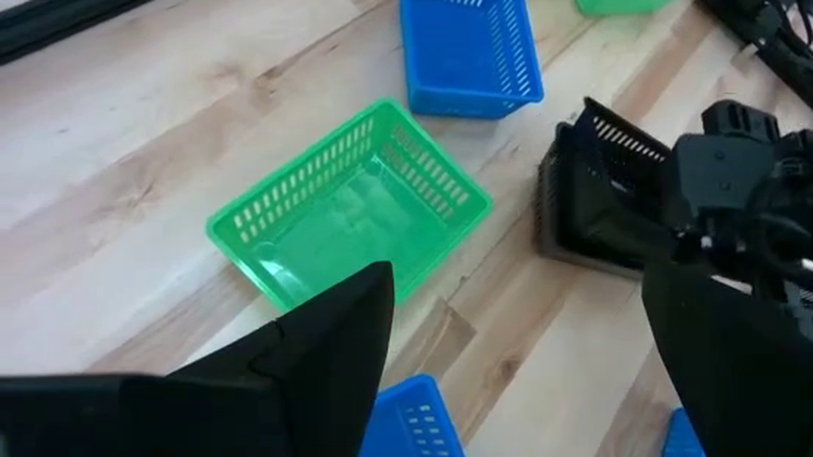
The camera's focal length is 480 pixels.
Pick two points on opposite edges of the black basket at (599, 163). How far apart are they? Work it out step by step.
Physical size ~ 11.8 cm
Edge pixels: (609, 110), (621, 255)
Size in pixels = sqrt((621 - 609)**2 + (255 - 110)**2) = 145 px
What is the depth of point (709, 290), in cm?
8.5
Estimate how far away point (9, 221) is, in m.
0.285
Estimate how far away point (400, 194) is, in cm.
38.3
